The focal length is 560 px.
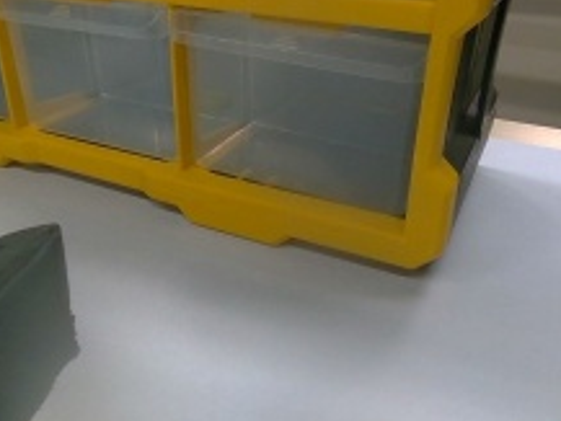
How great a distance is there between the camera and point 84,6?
0.881 feet

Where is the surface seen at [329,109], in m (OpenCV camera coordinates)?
(0.021, -0.044, 0.245)

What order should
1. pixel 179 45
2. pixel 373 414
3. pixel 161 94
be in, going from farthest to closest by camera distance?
pixel 161 94
pixel 179 45
pixel 373 414

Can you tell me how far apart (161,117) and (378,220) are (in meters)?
0.125

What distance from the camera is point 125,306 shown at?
234 mm

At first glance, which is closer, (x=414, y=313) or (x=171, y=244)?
(x=414, y=313)

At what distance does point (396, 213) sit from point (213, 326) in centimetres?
9.4

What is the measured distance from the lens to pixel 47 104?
0.324 meters

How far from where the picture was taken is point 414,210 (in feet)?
0.761

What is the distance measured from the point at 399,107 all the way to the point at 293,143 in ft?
0.179

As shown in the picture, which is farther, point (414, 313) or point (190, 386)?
point (414, 313)

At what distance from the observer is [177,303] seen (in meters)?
0.236

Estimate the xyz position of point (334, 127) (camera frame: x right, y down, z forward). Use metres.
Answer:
(0.024, -0.036, 0.247)

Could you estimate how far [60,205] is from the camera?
1.007 ft

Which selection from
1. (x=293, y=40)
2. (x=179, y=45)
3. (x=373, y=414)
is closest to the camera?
(x=373, y=414)

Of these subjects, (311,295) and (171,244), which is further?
(171,244)

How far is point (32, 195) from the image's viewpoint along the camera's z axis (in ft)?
1.038

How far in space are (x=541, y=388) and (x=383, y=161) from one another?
0.351 feet

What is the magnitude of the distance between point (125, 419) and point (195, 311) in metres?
0.057

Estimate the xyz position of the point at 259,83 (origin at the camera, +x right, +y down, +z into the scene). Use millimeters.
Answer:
(-9, -58, 255)

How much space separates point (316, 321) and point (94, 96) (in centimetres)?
17.6

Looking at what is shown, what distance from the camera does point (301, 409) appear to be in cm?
18.9

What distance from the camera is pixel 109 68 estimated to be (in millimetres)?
293
